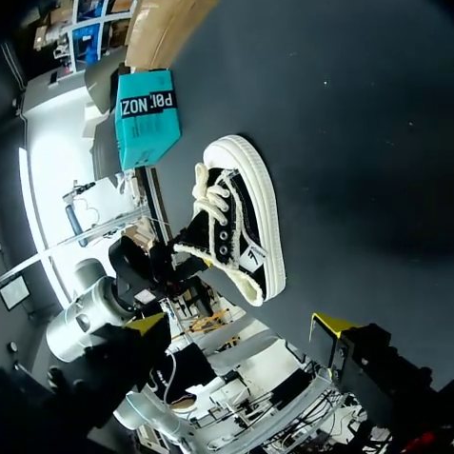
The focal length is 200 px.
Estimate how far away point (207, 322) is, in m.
3.081
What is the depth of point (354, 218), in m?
0.177
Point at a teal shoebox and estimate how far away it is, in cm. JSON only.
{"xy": [147, 128], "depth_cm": 39.2}
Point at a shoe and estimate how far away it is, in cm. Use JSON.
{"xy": [231, 232], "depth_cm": 25.8}
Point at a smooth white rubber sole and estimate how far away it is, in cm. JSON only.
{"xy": [231, 151], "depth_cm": 24.7}
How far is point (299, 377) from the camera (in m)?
1.185
